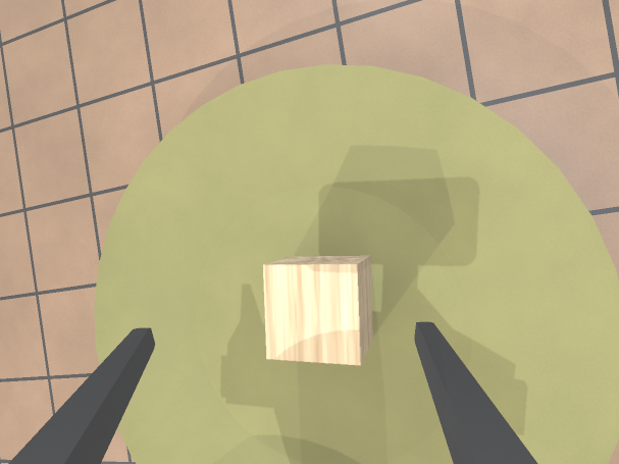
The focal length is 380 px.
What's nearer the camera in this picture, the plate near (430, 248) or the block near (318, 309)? The block.
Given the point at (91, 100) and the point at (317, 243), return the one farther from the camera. The point at (91, 100).
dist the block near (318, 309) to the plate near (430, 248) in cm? ~6.2 cm.
